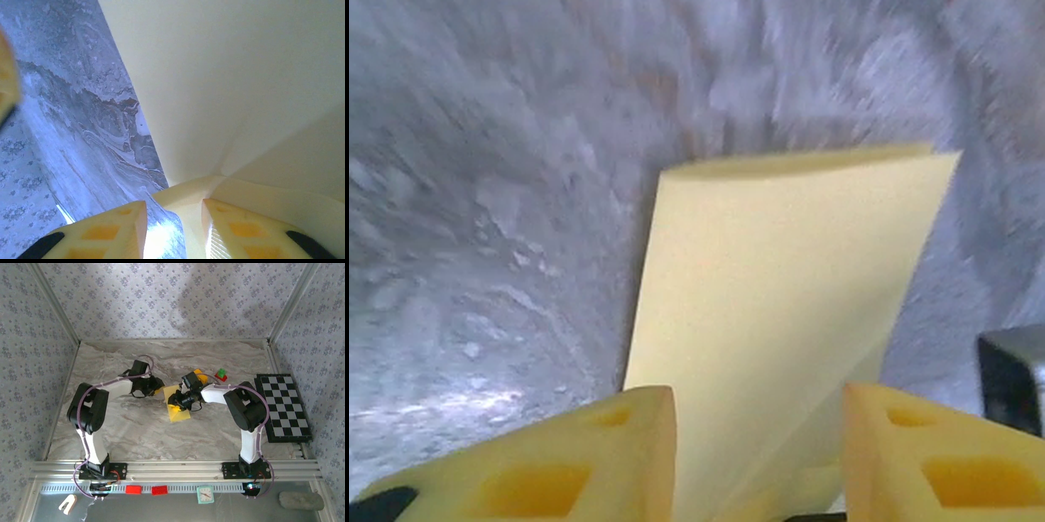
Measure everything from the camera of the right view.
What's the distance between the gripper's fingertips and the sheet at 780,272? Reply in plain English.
That's about 6.7 centimetres.
